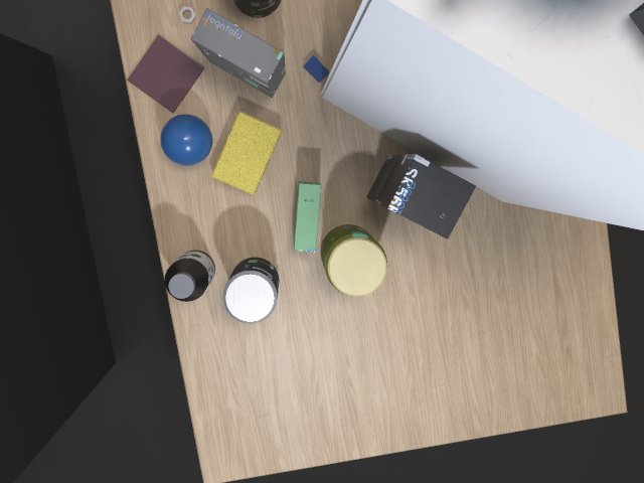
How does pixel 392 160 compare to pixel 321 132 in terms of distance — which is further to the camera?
pixel 321 132

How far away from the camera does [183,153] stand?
2.808 ft

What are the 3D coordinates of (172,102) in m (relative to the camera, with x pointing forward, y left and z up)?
(0.904, 0.199, 0.185)

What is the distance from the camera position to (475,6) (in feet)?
1.114

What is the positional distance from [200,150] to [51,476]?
1.326 metres

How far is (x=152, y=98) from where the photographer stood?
902 millimetres

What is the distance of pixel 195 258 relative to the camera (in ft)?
2.847

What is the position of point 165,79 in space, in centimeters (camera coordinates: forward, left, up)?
(90.0, 20.7, 21.4)

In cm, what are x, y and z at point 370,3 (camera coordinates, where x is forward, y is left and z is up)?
(35.9, -2.6, 12.6)

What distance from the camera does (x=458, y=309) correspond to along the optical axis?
960 millimetres

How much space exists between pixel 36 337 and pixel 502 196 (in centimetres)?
92.5

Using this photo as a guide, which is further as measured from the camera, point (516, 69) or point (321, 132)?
point (321, 132)

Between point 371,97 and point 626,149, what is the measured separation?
342mm

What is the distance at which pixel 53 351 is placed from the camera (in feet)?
4.531

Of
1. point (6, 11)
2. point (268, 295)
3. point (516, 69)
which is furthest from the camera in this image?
point (6, 11)

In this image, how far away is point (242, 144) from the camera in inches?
35.08

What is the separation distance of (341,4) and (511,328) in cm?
50.6

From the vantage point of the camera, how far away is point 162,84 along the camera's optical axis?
900 mm

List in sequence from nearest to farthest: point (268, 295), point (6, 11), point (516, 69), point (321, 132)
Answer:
point (516, 69)
point (268, 295)
point (321, 132)
point (6, 11)

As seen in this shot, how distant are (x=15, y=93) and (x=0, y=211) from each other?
30.4 cm

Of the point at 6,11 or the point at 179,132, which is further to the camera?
the point at 6,11

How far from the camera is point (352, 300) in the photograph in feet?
3.122

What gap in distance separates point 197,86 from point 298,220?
0.229 m
